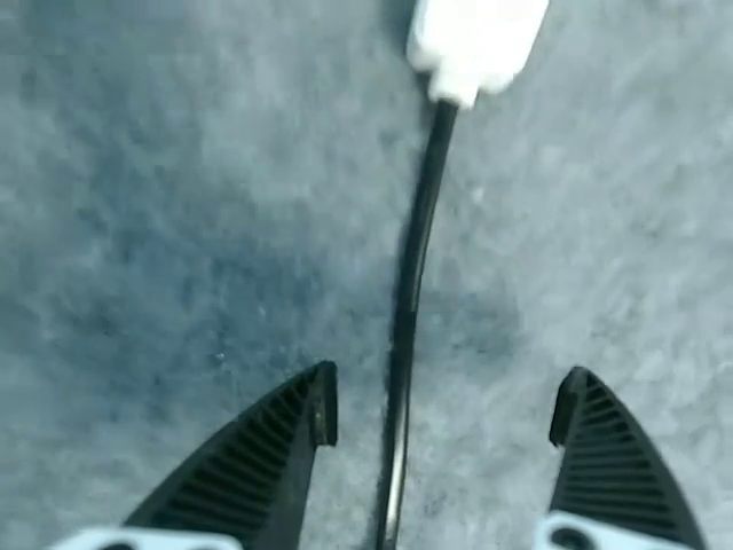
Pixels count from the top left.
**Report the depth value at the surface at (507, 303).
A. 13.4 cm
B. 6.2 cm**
A

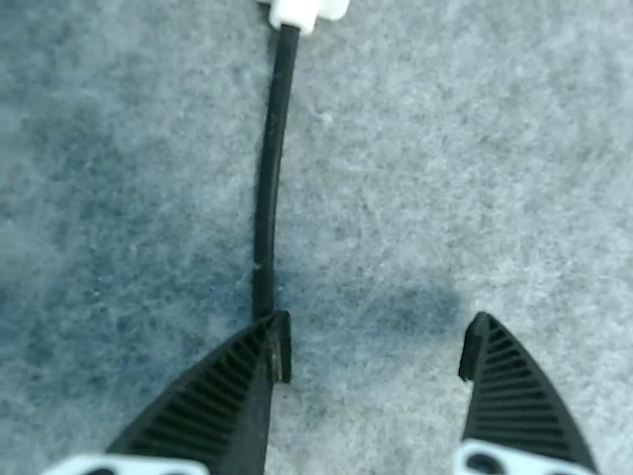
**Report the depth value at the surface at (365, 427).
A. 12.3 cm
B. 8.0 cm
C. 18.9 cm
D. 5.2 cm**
A

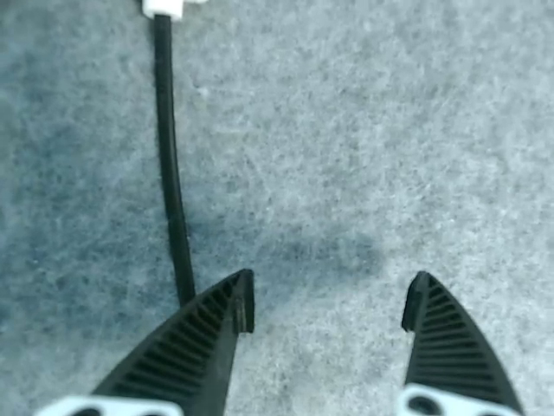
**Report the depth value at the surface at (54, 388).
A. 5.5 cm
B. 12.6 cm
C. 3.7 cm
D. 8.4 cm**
B

